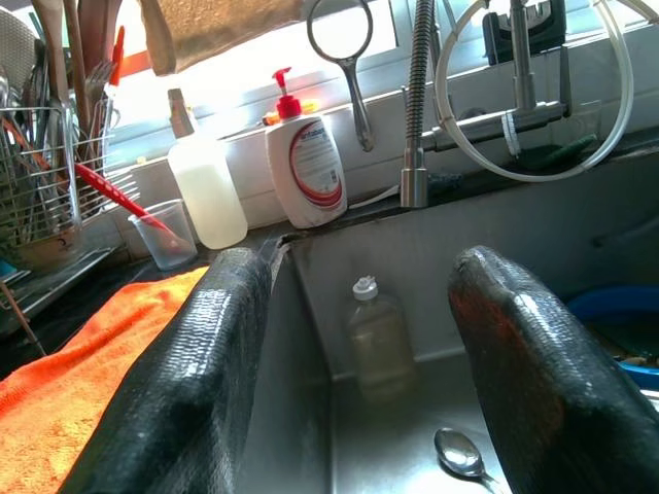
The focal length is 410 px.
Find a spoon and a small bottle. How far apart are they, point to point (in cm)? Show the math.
Spoon: at (461, 455), depth ≈ 42.2 cm
Small bottle: at (380, 339), depth ≈ 49.8 cm
Offset across the image ≈ 13.0 cm
Depth offset = 49.8 − 42.2 = 7.6 cm
Distance = √(offset across the image² + depth offset²) = √(13.0² + 7.6²) = 15.1 cm
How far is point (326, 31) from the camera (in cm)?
50.9
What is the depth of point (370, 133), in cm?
53.8
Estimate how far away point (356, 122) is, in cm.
53.5
